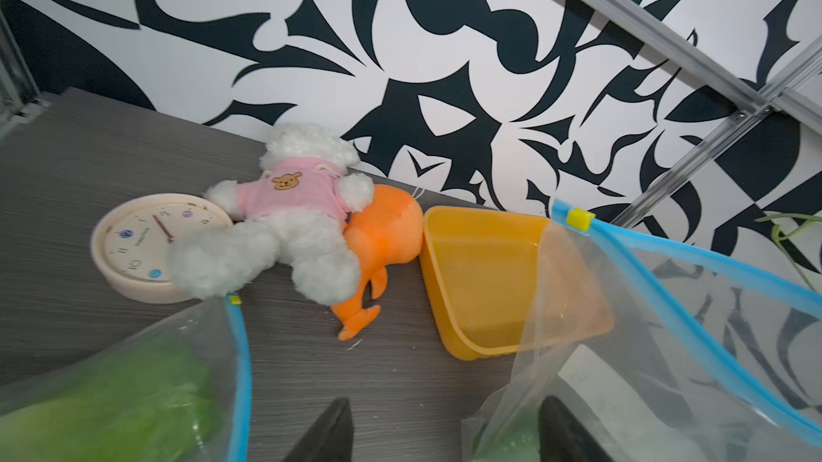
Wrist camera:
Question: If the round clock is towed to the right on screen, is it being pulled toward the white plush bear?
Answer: yes

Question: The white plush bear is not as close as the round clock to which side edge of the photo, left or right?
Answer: left

